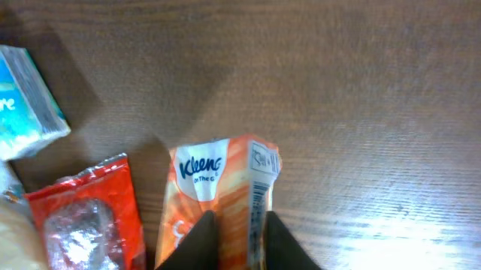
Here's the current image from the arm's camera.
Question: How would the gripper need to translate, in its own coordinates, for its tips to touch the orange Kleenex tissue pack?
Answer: Left by 0.2 inches / up by 1.0 inches / back by 0.0 inches

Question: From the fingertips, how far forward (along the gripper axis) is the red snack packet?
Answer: 2.9 inches

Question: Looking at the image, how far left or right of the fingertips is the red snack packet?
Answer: Left by 4.7 inches

